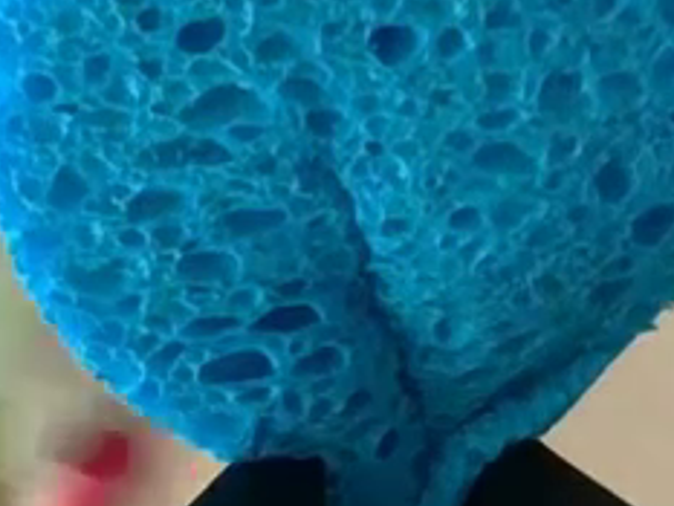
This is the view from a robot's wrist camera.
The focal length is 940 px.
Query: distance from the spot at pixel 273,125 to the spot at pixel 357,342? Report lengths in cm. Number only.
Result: 2.1
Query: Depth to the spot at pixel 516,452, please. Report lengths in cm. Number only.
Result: 9.2
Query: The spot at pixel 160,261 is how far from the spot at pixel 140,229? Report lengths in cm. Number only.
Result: 0.3
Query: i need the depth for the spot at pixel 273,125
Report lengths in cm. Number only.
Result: 7.0
